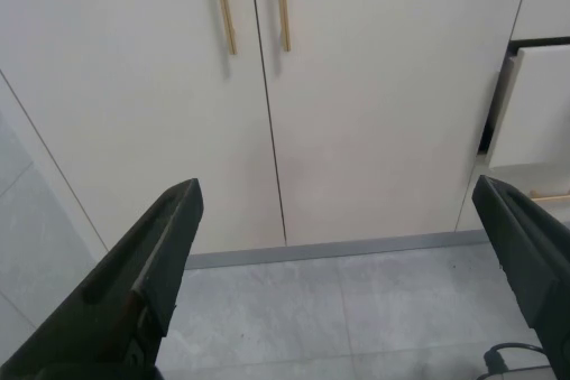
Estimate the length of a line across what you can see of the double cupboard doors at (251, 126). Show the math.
True size ≈ 80.9 cm
Edges: (35, 126), (481, 126)
Size in pixels = 481 - 35 = 446 px
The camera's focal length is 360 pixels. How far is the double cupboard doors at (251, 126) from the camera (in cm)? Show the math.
Distance = focal length × true size / size in pixels = 360 × 80.9 / 446 = 65.3 cm
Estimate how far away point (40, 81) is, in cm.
56.9
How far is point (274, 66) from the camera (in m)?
0.596
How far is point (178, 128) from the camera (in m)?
0.648
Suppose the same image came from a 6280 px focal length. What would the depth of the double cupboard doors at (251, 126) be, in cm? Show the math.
Distance = focal length × true size / size in pixels = 6280 × 80.9 / 446 = 1139.1 cm
